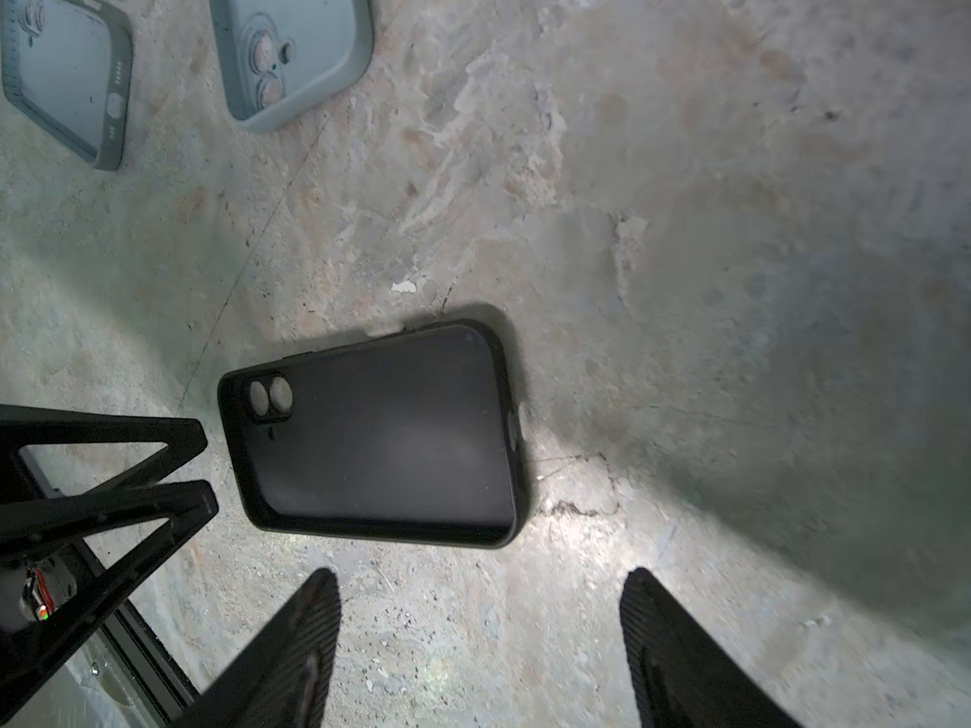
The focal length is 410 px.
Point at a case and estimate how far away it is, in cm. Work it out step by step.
Pixel: (376, 434)
Opposite edges: (354, 344), (397, 542)
Size in pixels = √((397 − 354)² + (542 − 344)²) = 203 px
Physical size ≈ 7.7 cm
Depth = focal length × physical size ÷ size in pixels = 410 × 7.7 ÷ 203 = 15.6 cm
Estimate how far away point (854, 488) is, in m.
0.10
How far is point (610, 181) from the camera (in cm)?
11.8
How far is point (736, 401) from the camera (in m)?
0.11
